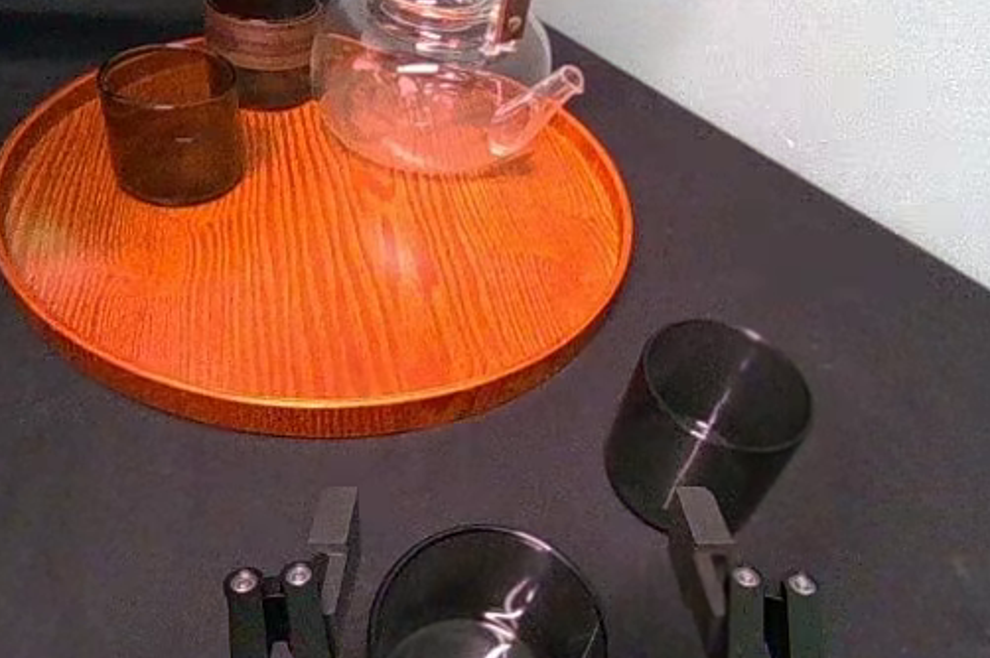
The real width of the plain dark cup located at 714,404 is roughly 63 mm.
